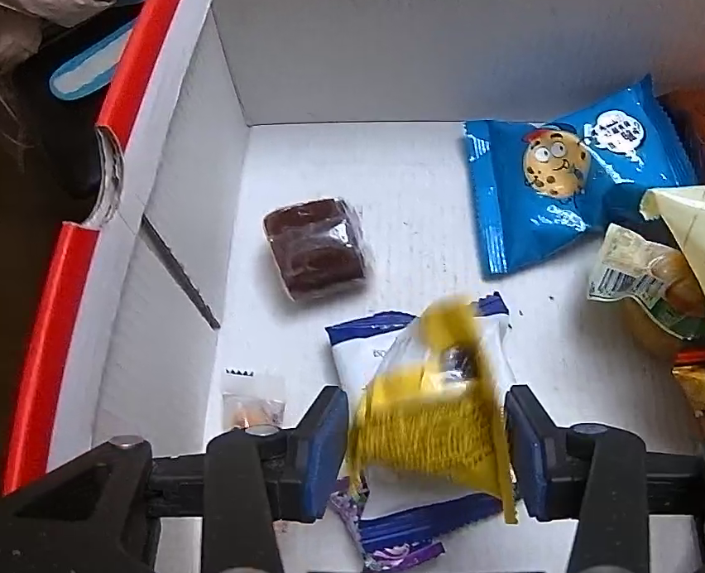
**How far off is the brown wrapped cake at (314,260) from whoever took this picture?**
Estimated at 0.213 m.

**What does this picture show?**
It shows a gripper above an open box holding several wrapped snacks.

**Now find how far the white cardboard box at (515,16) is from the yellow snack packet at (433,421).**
Just about 0.155 m.

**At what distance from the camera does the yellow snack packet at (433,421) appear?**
Approximately 0.140 m.

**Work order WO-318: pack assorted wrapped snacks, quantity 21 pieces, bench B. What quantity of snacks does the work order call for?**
The work order calls for 21 pieces.

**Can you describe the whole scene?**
A white-lined box with a red rim holds an assortment of packaged snacks, including a blue packet with a cartoon cookie and a brown treat in clear wrap. Two dark gripper fingers reach in from the bottom, with a blurry yellow packet between them. More wrapped items sit along the right side.

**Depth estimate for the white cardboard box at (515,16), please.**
Depth: 0.209 m.

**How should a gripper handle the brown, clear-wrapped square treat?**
Grip it gently by two opposite sides so that it isn't squashed.

